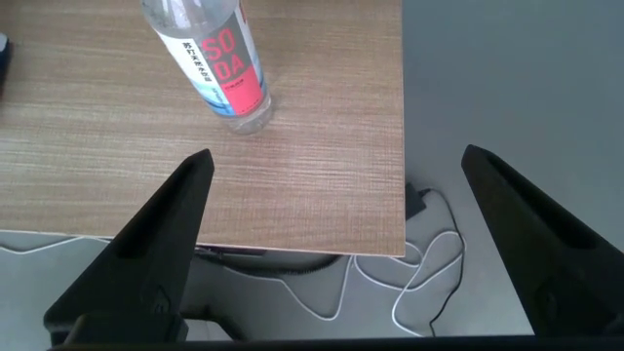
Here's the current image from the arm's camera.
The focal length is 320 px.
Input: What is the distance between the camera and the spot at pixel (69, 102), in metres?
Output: Approx. 0.343 m.
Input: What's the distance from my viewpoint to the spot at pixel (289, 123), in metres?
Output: Approx. 0.331 m.
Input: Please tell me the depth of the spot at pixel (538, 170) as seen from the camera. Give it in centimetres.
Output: Approx. 108.7 cm.
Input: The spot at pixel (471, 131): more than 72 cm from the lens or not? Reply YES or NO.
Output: YES.
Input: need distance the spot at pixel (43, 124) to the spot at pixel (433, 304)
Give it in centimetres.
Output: Approx. 102.0 cm.
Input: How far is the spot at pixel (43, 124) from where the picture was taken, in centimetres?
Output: Approx. 33.7 cm.
